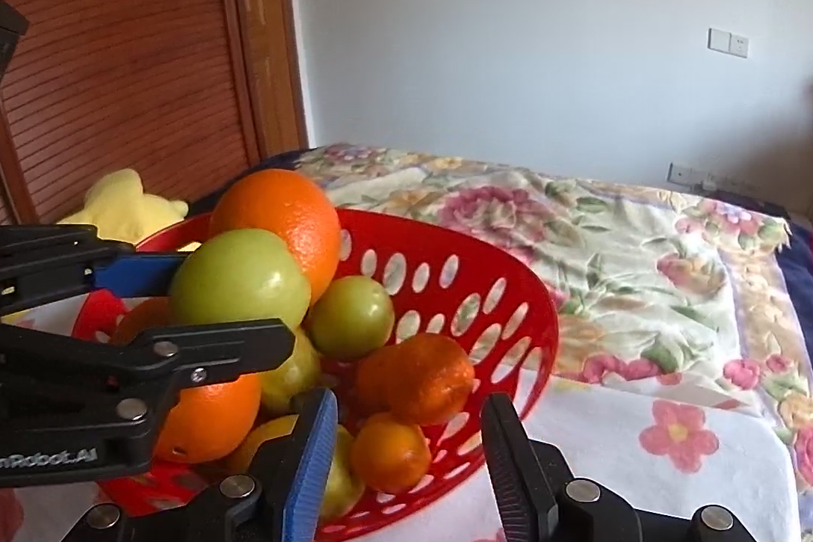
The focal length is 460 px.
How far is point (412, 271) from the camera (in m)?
0.293
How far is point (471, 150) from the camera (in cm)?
205.8
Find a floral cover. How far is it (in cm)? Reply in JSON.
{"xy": [637, 265], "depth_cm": 85.9}
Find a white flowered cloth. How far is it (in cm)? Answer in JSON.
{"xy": [646, 498], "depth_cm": 20.7}
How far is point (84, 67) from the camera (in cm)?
69.7
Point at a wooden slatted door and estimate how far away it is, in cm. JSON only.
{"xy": [120, 10], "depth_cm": 72.4}
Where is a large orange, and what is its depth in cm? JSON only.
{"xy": [281, 216], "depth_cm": 22.8}
